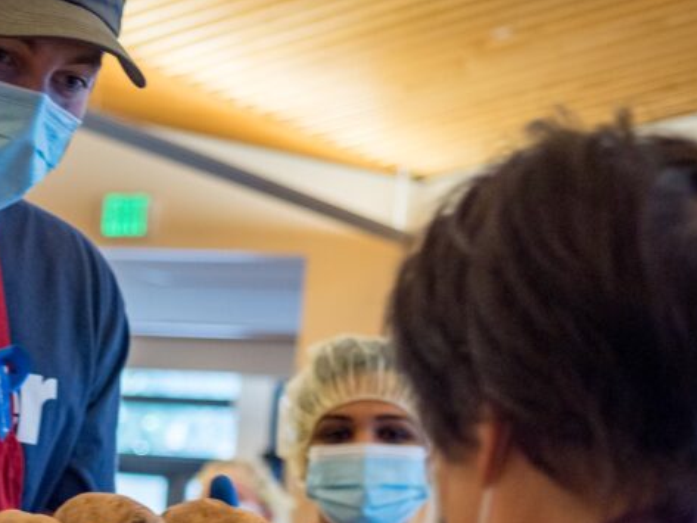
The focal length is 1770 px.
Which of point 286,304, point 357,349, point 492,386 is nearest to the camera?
point 492,386

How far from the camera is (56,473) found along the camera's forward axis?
1.88 m

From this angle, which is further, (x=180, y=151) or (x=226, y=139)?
(x=226, y=139)

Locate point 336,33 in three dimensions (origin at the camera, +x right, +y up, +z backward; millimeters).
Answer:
(-46, 837, -6596)

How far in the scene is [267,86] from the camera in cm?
717

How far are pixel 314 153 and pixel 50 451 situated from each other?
663 centimetres

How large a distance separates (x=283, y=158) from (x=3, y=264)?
6653 millimetres

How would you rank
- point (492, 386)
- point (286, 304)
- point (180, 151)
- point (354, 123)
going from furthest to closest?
point (286, 304) → point (354, 123) → point (180, 151) → point (492, 386)

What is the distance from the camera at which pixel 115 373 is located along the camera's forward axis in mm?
1969

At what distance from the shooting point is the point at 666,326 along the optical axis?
103cm

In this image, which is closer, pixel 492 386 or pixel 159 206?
pixel 492 386

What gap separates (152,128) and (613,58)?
6.80ft

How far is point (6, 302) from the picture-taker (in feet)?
6.02

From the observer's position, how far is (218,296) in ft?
36.4

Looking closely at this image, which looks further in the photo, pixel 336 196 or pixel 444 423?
pixel 336 196

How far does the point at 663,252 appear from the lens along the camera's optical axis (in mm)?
1040

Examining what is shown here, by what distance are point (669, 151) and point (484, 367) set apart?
0.18 metres

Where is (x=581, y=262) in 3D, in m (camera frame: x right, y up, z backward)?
(0.13, 0.00, -1.04)

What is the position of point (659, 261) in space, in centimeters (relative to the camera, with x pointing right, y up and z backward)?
(18, 0, -104)

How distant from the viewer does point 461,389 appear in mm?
1088

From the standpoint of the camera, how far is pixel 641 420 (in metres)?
1.04

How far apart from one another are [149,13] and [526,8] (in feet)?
4.55

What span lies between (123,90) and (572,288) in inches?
245
